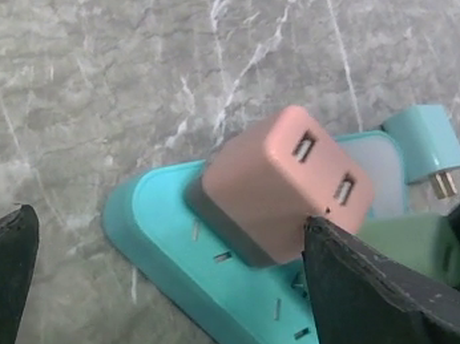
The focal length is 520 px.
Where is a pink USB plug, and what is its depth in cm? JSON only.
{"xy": [281, 173], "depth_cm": 14.5}
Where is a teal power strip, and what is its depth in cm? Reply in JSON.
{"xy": [254, 311], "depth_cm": 18.2}
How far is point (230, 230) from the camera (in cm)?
17.2
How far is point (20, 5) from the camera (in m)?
0.214
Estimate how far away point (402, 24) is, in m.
0.409
